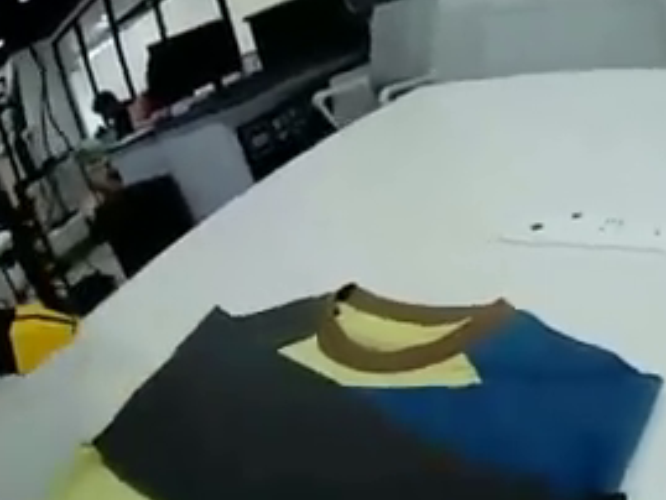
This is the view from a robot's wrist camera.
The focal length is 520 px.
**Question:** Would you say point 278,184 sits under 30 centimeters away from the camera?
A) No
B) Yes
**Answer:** A

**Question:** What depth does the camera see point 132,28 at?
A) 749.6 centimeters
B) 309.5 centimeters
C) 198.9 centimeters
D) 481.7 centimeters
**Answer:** D

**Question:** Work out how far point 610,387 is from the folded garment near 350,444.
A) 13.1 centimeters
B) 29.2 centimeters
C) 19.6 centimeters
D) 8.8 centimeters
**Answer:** A

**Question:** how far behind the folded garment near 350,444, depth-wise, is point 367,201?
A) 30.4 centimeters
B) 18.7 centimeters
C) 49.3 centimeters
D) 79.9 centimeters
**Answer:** A

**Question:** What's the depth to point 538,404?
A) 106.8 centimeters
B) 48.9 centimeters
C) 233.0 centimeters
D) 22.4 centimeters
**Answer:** D

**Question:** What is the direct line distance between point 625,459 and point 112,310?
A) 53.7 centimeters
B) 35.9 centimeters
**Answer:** A

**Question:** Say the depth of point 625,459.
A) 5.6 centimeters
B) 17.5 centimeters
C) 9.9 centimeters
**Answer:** B

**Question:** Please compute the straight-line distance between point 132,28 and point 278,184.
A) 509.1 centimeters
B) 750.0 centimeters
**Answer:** A

